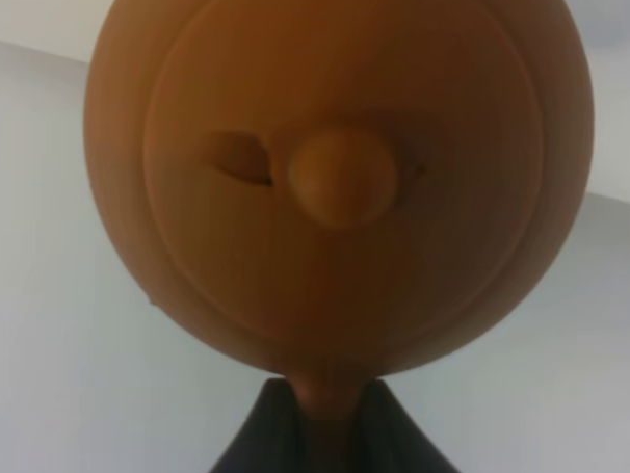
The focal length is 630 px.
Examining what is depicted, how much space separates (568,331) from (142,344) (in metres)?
0.23

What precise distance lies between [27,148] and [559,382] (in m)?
0.31

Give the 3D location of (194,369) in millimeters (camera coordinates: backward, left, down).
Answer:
(-368, 70, 77)

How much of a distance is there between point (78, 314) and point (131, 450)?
0.300 ft

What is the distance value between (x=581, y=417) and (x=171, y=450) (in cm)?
23.3

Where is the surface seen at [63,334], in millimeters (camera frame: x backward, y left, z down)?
(-364, 144, 56)

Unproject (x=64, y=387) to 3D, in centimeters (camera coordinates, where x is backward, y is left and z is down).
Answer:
(-37.4, 14.7, 8.9)

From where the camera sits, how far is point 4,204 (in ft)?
1.13

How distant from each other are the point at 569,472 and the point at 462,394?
69mm

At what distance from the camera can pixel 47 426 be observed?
0.38 m

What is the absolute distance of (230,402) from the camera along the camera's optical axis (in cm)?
37.1

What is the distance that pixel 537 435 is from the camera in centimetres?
34.1

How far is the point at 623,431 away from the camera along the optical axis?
13.18 inches

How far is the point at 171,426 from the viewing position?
38.0cm

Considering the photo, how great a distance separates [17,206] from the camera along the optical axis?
34.4cm

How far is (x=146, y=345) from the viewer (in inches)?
14.37

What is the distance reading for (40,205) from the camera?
1.125 ft

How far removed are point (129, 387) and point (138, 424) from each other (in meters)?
0.03
